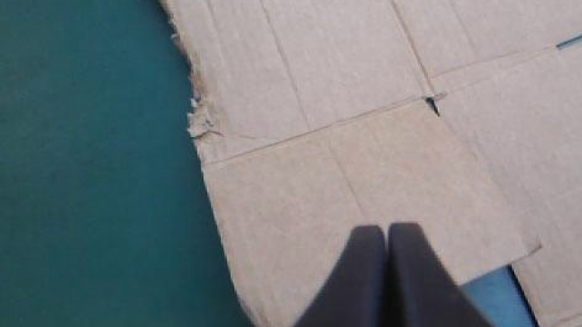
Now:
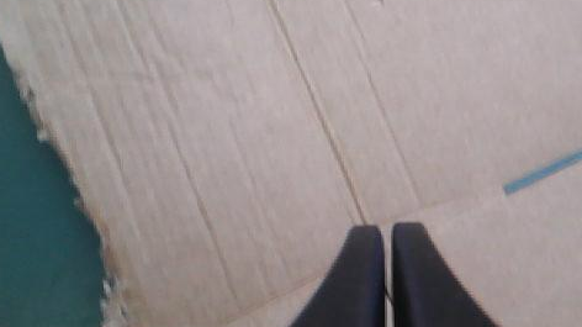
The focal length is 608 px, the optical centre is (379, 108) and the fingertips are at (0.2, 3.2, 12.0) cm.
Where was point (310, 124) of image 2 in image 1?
out of view
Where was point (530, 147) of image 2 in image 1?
out of view
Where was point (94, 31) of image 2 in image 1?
out of view
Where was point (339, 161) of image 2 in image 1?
[401, 20]
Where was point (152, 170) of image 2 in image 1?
[238, 16]
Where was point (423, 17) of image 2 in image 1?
out of view
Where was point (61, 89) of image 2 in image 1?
out of view
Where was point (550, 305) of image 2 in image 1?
out of view
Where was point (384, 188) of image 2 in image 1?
[442, 43]
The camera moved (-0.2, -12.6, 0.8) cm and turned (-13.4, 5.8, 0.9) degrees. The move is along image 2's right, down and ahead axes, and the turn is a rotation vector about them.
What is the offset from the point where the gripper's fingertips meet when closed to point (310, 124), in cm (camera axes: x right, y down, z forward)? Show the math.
Match in image 1: out of view, so can't triangulate
Depth by eye ≈ 25.2 cm
Right of the camera = (x − centre x) × depth ÷ focal length = (310 − 379) × 25.2 ÷ 608 = -2.9 cm
Down from the camera = (y − centre y) × depth ÷ focal length = (124 − 108) × 25.2 ÷ 608 = 0.7 cm
Offset = (right, down, depth) − fingertips = (-2.9, 0.7, 25.2) − (0.2, 3.2, 12.0) = (-3.1, -2.5, 13.2) cm
Between the fingers? no
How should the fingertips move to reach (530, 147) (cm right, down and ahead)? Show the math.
Match in image 1: out of view, so can't triangulate
Depth by eye ≈ 25.9 cm
Right of the camera = (x − centre x) × depth ÷ focal length = (530 − 379) × 25.9 ÷ 608 = 6.4 cm
Down from the camera = (y − centre y) × depth ÷ focal length = (147 − 108) × 25.9 ÷ 608 = 1.7 cm
Offset = (right, down, depth) − fingertips = (6.4, 1.7, 25.9) − (0.2, 3.2, 12.0) = (6.2, -1.5, 13.9) cm
Between the fingers? no
